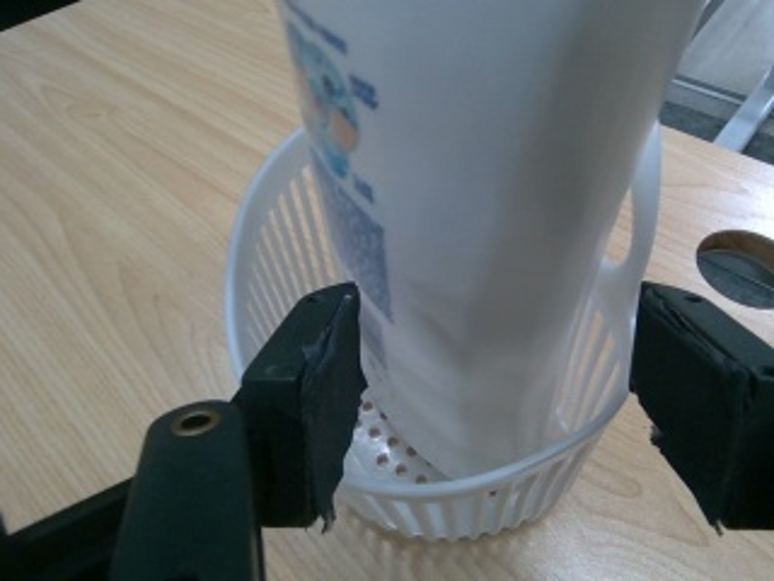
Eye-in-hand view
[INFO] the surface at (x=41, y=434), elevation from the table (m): 0.000
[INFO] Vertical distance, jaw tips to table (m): 0.104
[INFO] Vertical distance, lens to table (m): 0.197
